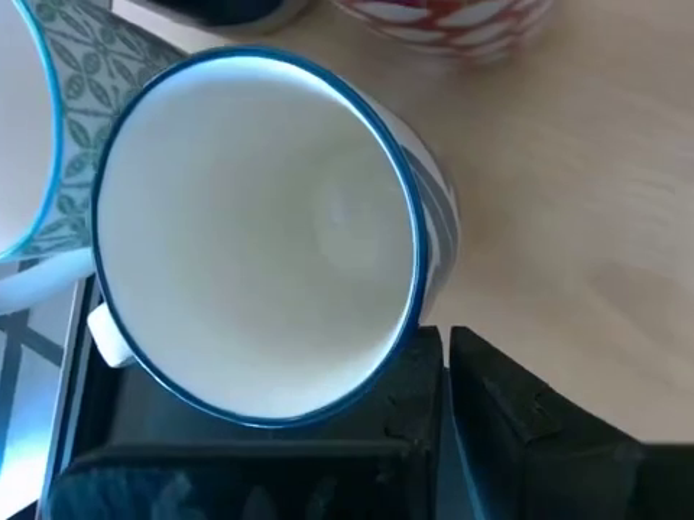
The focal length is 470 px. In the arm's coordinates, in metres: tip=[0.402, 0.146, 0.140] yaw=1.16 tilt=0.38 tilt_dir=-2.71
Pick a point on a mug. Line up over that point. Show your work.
Mug: pixel (48, 62)
Spot straight below the gripper: (489, 287)
Gap right in the image ≈ -0.091 m
Gap up in the image ≈ 0.067 m
Image right, in the arm's axes = (cos(yaw), sin(yaw)) = (cos(1.16), sin(1.16)) = (0.399, 0.917)
Image up, in the arm's axes = (-sin(yaw), cos(yaw)) = (-0.917, 0.399)
Move = gap right * image right + gap up * image up = -0.091 * (0.399, 0.917) + 0.067 * (-0.917, 0.399) = (-0.098, -0.057) m
Goal = tip + move = (0.402, 0.146) + (-0.098, -0.057) = (0.304, 0.089) m
Length of the move = sqrt((-0.098)^2 + (-0.057)^2) = 0.113 m
Lined up already (within 0.02 m)? 0.113 >= 0.02, so no
